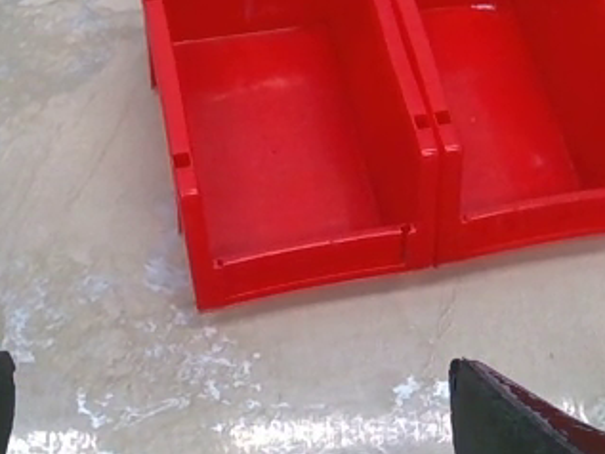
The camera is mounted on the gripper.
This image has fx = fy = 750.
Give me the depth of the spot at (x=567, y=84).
approximately 42.9 cm
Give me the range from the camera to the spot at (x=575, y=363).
approximately 39.8 cm
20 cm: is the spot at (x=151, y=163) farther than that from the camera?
yes
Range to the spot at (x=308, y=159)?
approximately 41.9 cm
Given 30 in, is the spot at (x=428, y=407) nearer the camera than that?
yes
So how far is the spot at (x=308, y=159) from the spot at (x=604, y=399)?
approximately 20.3 cm
